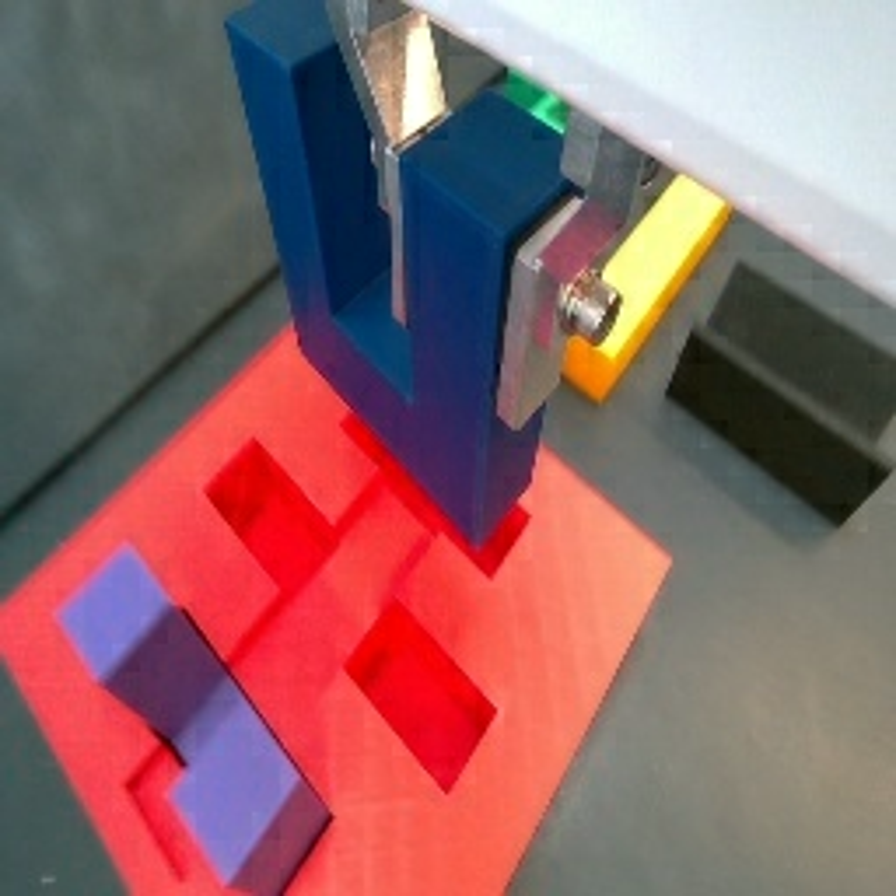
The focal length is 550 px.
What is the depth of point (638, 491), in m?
0.342
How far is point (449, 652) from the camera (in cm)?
24.6
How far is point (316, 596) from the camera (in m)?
0.267
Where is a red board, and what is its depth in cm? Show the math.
Location: (579, 579)
Endpoints: (78, 537), (558, 783)
Size in pixels = √((558 − 78)² + (783 − 537)²) = 539 px
Actual size ≈ 24.1 cm
Depth = focal length × actual size / size in pixels = 550 × 24.1 / 539 = 24.6 cm
